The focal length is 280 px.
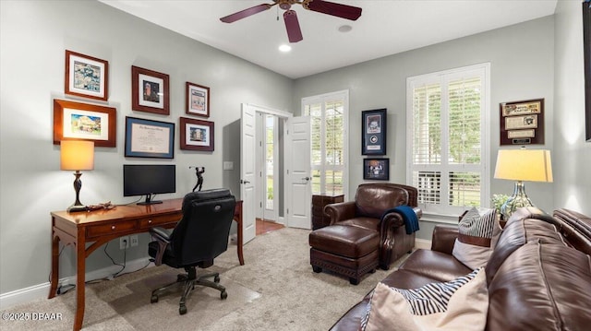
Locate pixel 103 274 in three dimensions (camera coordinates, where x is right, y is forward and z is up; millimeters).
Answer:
(-2029, 2930, -1154)

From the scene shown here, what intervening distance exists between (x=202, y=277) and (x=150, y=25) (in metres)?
3.01

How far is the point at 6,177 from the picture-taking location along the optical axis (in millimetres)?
2389

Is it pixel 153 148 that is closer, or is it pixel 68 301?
pixel 68 301

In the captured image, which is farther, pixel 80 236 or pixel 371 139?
pixel 371 139

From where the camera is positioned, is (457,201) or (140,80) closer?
(140,80)

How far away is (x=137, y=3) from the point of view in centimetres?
297

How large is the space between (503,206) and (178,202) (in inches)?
135

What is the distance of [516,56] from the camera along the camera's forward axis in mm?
3465

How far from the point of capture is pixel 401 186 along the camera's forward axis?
3.86m

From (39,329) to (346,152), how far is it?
14.0ft

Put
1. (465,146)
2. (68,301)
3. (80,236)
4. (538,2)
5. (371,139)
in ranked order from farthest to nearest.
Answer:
(371,139)
(465,146)
(538,2)
(68,301)
(80,236)

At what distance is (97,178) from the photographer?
291 centimetres

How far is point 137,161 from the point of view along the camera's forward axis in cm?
325

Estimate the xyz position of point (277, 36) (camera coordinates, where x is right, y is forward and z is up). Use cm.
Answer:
(-24, 375, 175)

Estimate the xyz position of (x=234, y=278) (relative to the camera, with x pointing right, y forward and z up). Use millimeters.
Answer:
(-645, 2904, -1192)

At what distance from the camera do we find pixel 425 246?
13.1 feet

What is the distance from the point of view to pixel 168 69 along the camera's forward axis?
3561mm

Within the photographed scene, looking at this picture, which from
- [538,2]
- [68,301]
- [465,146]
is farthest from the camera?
[465,146]

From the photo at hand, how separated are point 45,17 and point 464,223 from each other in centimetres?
408

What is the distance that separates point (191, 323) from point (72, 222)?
1191mm

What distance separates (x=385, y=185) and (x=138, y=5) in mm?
3711

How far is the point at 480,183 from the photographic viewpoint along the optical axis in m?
3.70
